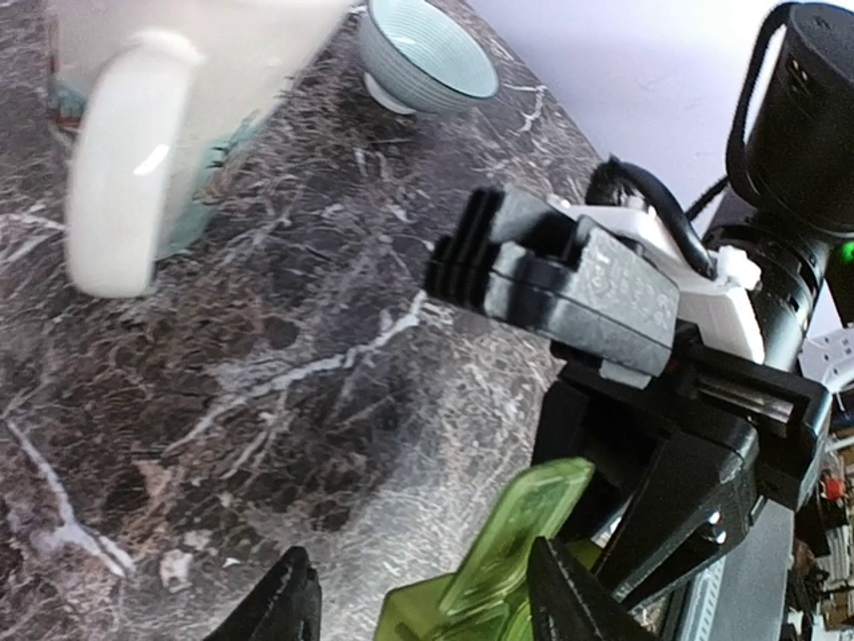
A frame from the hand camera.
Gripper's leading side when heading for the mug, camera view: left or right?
left

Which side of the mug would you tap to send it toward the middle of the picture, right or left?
left

